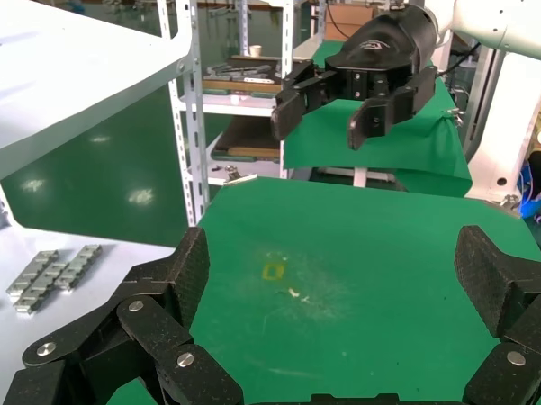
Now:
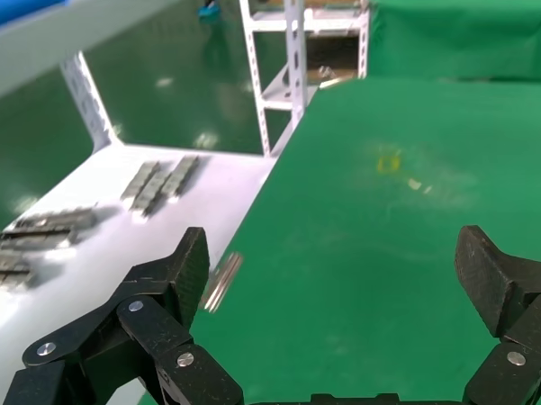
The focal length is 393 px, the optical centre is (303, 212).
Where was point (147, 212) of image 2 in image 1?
[34, 308]
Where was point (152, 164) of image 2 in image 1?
[49, 253]
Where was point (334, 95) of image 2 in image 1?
[235, 195]
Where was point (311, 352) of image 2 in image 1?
out of view
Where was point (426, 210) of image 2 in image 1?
[300, 320]
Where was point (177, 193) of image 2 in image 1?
[72, 286]
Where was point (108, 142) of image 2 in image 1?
[6, 224]
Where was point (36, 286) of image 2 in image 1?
out of view
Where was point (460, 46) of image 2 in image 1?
[367, 141]
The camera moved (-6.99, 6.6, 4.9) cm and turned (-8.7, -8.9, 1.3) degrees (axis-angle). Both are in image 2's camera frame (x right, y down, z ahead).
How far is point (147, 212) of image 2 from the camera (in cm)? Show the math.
Same point in image 1: (34, 308)
Lens distortion: small
Corrected for the turn = (34, 308) rotated by (8.7, 8.9, -1.3) degrees = (122, 246)
Disparity in y = 246 − 212 = 34 px
Pixels from centre = 246 − 212 = 34 px
Depth = (focal length × move down − pixels from centre × move ahead) ÷ disparity = (393 × 6.6 − 34 × 4.9) ÷ 34 = (2593.8 − 166.6) ÷ 34 = 2427.2 ÷ 34 = 71.4 cm
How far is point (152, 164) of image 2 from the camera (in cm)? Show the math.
Same point in image 1: (49, 253)
Lens distortion: small
Corrected for the turn = (49, 253) rotated by (8.7, 8.9, -1.3) degrees = (130, 197)
Disparity in y = 197 − 164 = 33 px
Pixels from centre = 197 − 212 = -15 px
Depth = (focal length × move down − pixels from centre × move ahead) ÷ disparity = (393 × 6.6 − (-15) × 4.9) ÷ 33 = (2593.8 − (-73.5)) ÷ 33 = 2667.3 ÷ 33 = 80.8 cm
